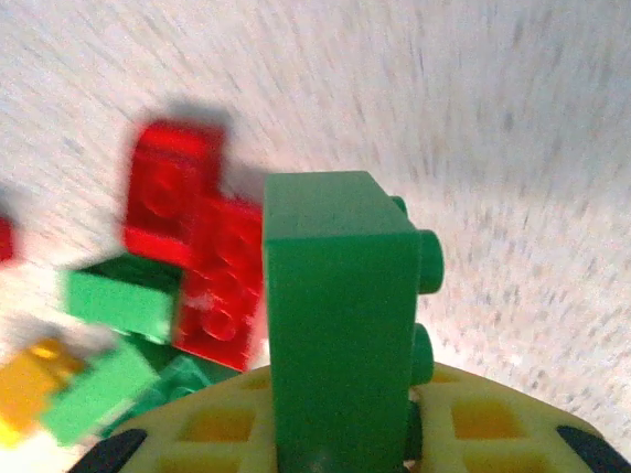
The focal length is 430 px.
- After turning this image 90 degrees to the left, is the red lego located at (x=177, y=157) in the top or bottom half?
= bottom
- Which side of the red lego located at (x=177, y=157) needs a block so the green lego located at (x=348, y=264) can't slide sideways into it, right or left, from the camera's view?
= right
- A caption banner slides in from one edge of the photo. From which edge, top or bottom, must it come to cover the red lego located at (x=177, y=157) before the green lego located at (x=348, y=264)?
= top
